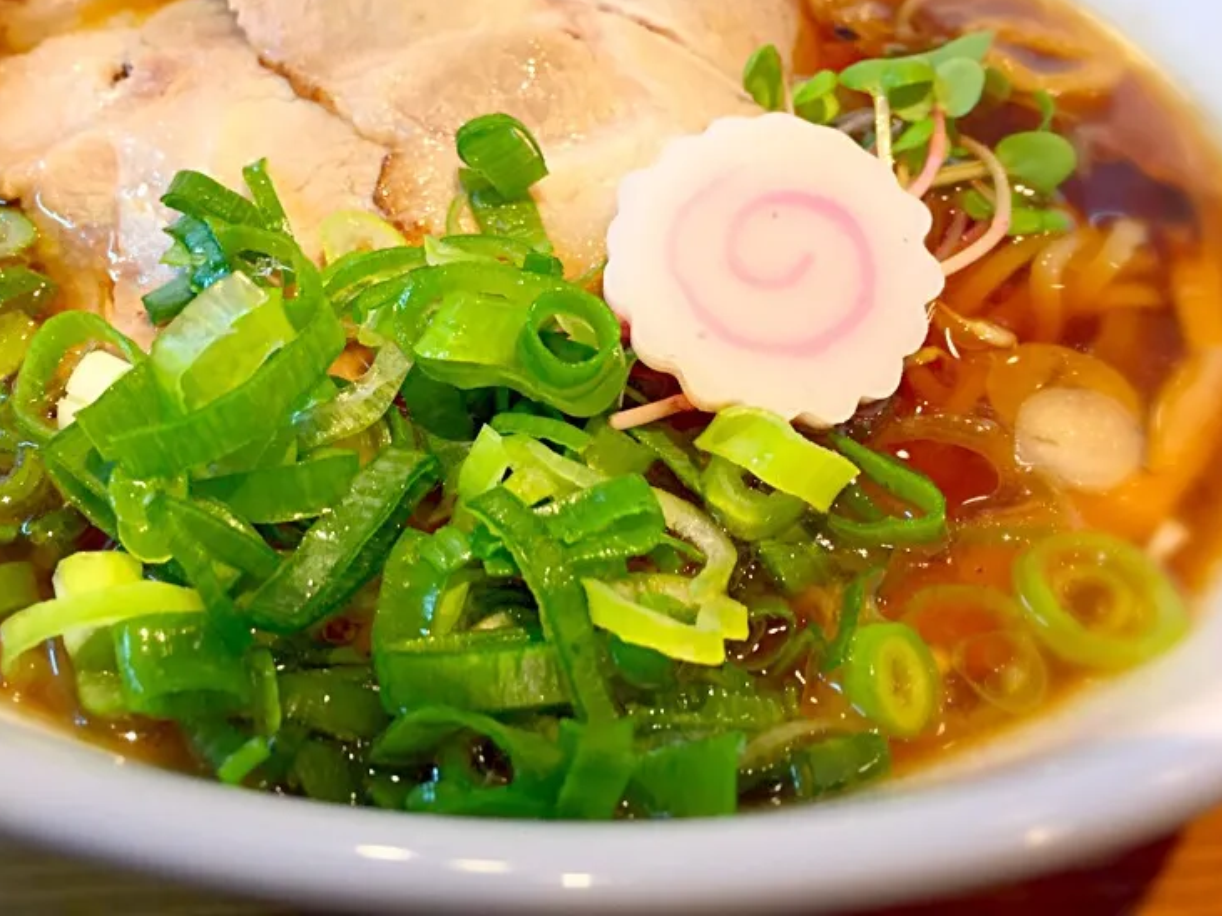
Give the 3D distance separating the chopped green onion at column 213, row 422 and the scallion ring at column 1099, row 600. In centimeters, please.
about 10.6 centimeters

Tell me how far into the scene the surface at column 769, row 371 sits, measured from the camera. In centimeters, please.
about 23.5 centimeters

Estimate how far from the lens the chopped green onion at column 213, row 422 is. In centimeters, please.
about 21.2 centimeters

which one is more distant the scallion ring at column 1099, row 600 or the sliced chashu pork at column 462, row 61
the sliced chashu pork

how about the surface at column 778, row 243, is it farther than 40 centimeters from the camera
no

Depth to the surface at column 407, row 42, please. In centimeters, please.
about 27.6 centimeters

